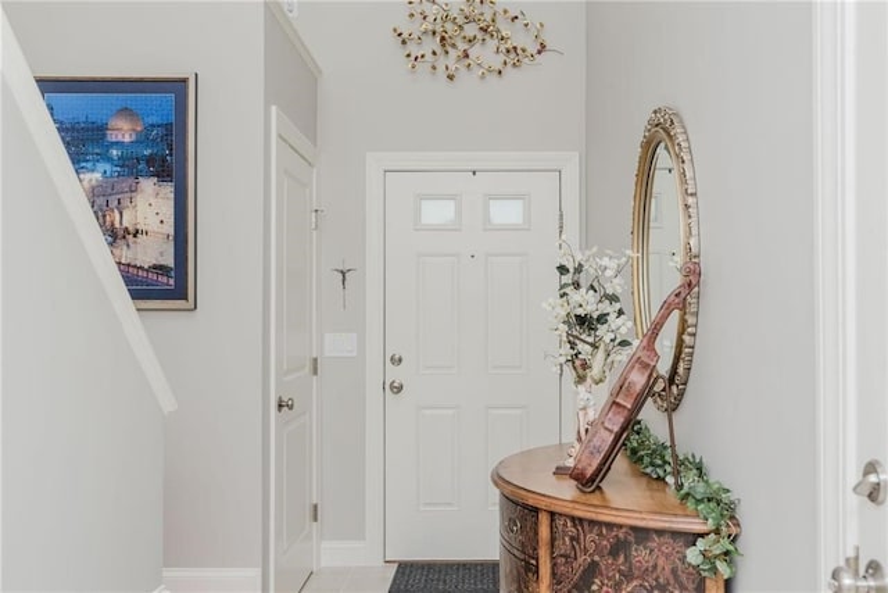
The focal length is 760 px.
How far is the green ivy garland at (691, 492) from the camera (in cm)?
160.4
